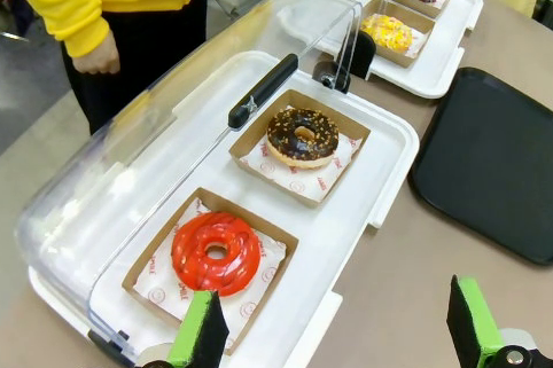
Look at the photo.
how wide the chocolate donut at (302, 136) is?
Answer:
roughly 8.9 cm
